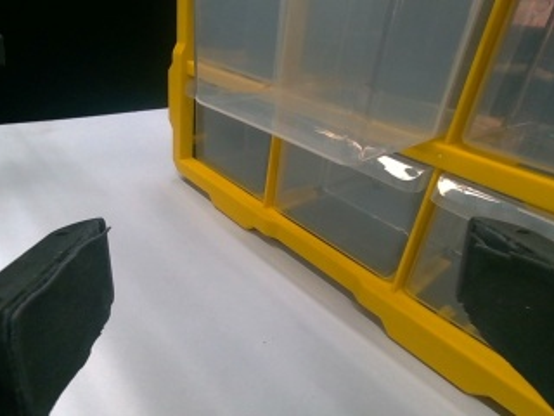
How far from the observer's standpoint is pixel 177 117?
14.26 inches

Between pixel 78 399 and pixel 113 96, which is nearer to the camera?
pixel 78 399

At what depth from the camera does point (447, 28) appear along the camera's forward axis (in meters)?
0.176

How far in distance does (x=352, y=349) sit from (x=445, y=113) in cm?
13.9

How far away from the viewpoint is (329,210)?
0.887 feet

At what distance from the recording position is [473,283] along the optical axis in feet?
0.293

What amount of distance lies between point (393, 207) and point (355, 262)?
5.1 centimetres

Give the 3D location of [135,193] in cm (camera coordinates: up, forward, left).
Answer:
(1.4, 35.5, 13.7)

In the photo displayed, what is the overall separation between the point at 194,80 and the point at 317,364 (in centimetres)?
25.7

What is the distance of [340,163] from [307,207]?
0.063 meters

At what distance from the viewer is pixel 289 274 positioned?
27.9cm

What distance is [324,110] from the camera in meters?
0.237

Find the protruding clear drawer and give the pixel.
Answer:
(333, 78)

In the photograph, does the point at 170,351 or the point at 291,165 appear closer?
the point at 170,351

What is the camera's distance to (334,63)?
226 mm

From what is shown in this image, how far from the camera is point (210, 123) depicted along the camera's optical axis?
0.354 meters

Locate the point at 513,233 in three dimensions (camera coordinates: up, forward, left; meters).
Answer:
(-0.005, 0.082, -0.049)

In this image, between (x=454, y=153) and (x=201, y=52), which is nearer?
(x=454, y=153)
